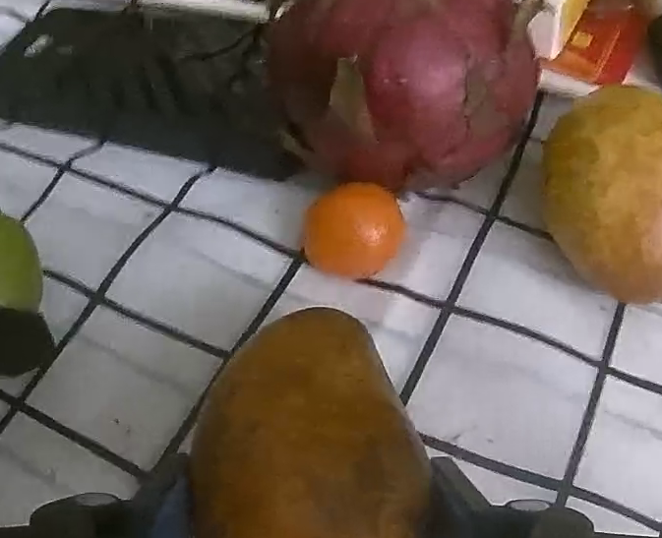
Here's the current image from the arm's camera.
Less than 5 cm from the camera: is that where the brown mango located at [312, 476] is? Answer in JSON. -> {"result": false}
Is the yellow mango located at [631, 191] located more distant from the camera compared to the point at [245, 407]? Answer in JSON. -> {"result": true}
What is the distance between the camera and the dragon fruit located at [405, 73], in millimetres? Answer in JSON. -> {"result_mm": 182}
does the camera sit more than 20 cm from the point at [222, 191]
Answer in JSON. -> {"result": true}
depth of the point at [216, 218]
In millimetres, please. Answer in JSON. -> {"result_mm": 229}
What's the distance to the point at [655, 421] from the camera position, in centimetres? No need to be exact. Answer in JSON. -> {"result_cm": 18}
